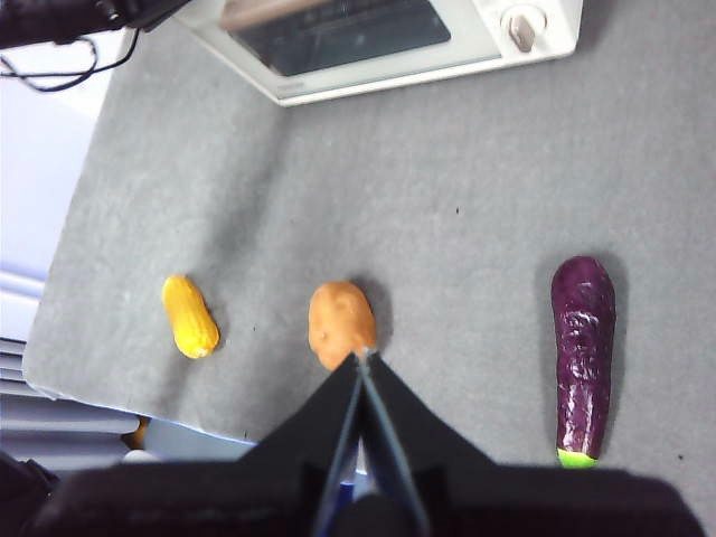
Query: Which horizontal direction in the camera image points from the orange-brown potato toward the dark purple eggplant: left or right?
Result: right
Query: In the camera image, which one lacks the other on its left side: the dark purple eggplant or the orange-brown potato?
Result: the orange-brown potato
